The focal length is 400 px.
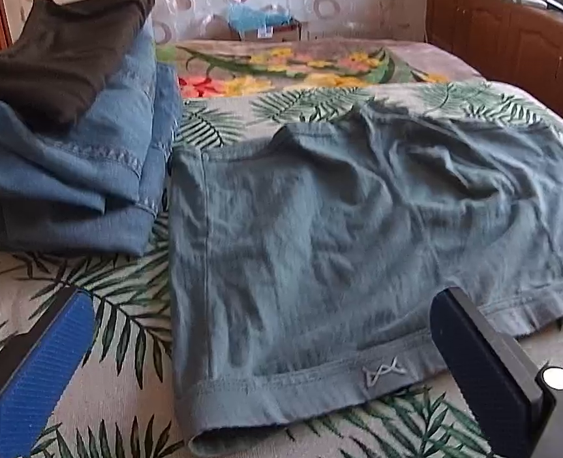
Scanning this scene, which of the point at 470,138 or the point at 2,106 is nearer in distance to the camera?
the point at 2,106

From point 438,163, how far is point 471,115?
154 mm

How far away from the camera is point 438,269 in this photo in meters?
0.243

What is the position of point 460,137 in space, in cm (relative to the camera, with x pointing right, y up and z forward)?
(17.4, 8.4, 35.7)

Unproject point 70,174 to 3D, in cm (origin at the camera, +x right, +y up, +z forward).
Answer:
(-13.1, 3.2, 22.5)

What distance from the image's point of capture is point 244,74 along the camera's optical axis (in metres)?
1.157

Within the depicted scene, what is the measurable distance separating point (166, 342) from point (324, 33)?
2.028 meters

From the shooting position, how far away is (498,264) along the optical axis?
0.240 m

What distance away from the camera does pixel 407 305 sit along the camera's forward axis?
0.226 metres

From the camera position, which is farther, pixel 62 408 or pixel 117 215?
pixel 117 215

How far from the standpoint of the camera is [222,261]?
25.1cm

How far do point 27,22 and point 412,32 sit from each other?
6.990ft

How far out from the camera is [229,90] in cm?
107.8

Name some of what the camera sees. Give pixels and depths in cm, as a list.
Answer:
- grey-blue knit shorts (376, 226): 27.7 cm

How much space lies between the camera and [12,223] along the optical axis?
0.231 m

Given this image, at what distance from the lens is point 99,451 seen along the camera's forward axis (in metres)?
0.162

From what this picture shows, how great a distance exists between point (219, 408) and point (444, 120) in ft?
1.150

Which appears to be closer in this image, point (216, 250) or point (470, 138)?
point (216, 250)
